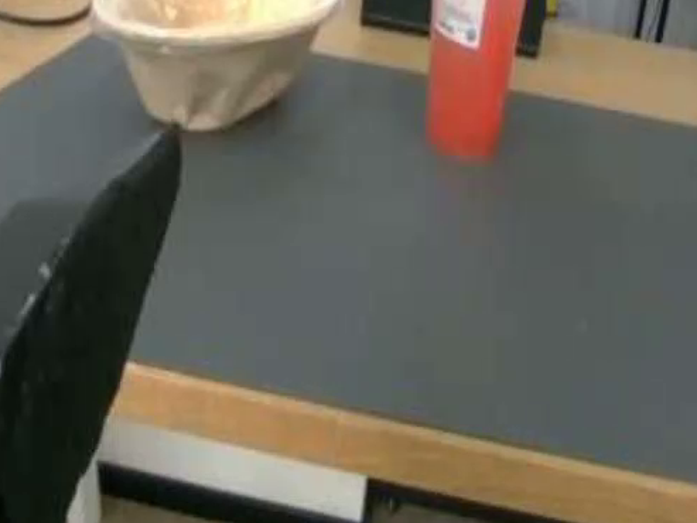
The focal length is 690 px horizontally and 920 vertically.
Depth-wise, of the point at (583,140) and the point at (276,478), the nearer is the point at (583,140).
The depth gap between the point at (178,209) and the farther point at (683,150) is 0.16 m.
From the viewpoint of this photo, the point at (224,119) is 0.48 m away.
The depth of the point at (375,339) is 0.33 m.
